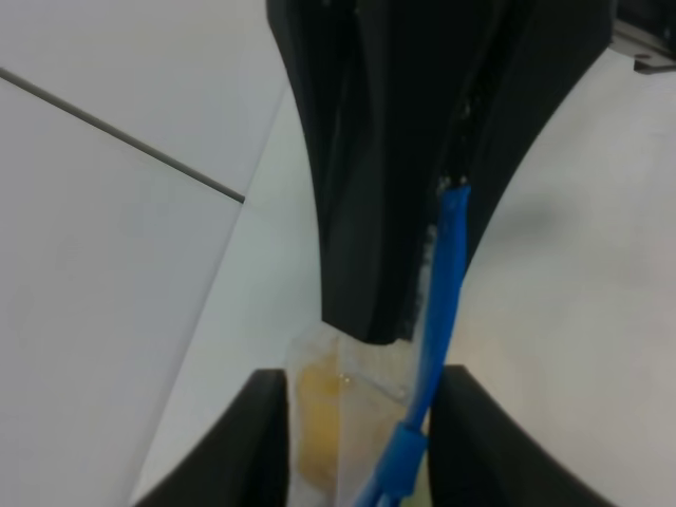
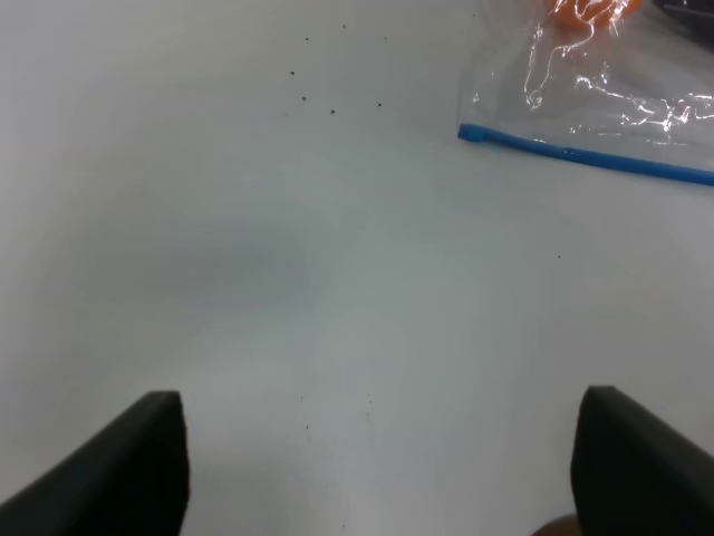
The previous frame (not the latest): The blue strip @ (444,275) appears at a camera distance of 133 millimeters.
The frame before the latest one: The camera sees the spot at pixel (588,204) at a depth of 302 millimeters.
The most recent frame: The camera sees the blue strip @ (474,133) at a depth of 282 millimeters.
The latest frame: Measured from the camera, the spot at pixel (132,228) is 265 millimeters away.
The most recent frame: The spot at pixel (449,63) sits 289 millimeters from the camera.
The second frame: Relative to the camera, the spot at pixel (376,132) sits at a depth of 280 millimeters.
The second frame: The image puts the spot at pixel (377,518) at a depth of 243 millimeters.
